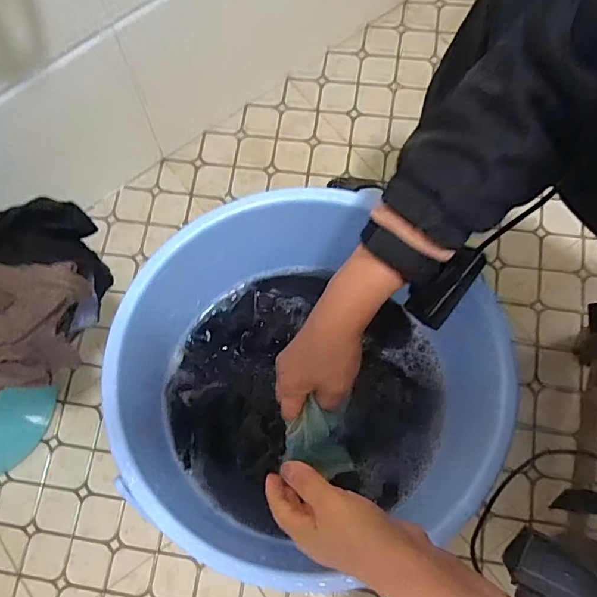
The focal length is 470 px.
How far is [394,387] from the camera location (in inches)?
21.52

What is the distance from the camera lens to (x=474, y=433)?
516 mm

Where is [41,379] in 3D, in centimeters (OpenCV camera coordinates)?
(-24.6, 7.8, 42.7)

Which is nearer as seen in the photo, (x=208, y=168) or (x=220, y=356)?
(x=220, y=356)

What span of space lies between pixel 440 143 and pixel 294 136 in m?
0.680

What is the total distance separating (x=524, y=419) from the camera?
77.5 centimetres

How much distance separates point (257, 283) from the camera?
1.972 feet

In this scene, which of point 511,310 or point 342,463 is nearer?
point 342,463

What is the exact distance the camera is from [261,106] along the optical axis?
3.331 feet

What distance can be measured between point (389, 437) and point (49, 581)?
58.5 cm

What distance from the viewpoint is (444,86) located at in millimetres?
603

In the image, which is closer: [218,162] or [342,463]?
[342,463]

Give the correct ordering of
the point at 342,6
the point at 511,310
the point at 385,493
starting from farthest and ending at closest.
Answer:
the point at 342,6, the point at 511,310, the point at 385,493

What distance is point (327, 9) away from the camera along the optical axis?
4.171 ft

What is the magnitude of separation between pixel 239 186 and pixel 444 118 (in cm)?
63.5

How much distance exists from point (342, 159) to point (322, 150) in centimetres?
4.4

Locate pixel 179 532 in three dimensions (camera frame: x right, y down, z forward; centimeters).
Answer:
(-10.3, 20.2, 37.3)

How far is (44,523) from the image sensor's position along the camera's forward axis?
684 millimetres

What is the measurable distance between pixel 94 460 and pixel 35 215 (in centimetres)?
41.8

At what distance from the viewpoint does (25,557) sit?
2.175 feet

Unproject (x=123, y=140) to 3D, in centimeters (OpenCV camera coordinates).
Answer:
(-32.7, -28.2, 91.3)

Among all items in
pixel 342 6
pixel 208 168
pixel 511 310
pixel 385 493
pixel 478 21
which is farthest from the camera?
pixel 342 6

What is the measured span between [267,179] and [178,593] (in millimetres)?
744
